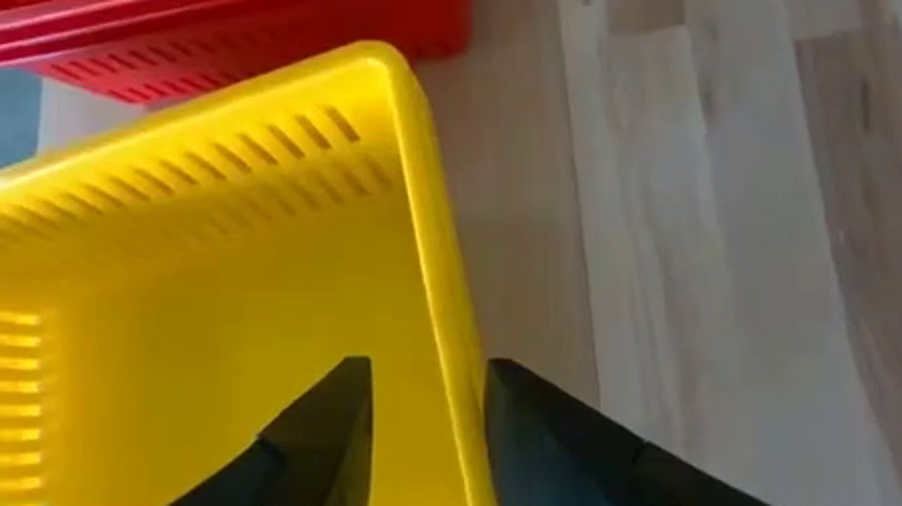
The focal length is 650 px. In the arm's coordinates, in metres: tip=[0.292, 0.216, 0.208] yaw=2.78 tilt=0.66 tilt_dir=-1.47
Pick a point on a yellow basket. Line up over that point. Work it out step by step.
Yellow basket: at (105, 302)
Spot straight below the gripper: (557, 416)
Error right in the image ~ -0.146 m
Error up in the image ~ 0.040 m
Image right, in the arm's axes = (cos(yaw), sin(yaw)) = (cos(2.78), sin(2.78)) = (-0.935, 0.354)
Image up, in the arm's axes = (-sin(yaw), cos(yaw)) = (-0.354, -0.935)
Move = error right * image right + error up * image up = -0.146 * (-0.935, 0.354) + 0.040 * (-0.354, -0.935) = (0.122, -0.089) m
Target = tip + move = (0.292, 0.216) + (0.122, -0.089) = (0.414, 0.127) m
Distance to move = sqrt(0.122**2 + (-0.089)**2) = 0.151 m
Lined up before moving (within 0.02 m)? 0.151 >= 0.02, so no
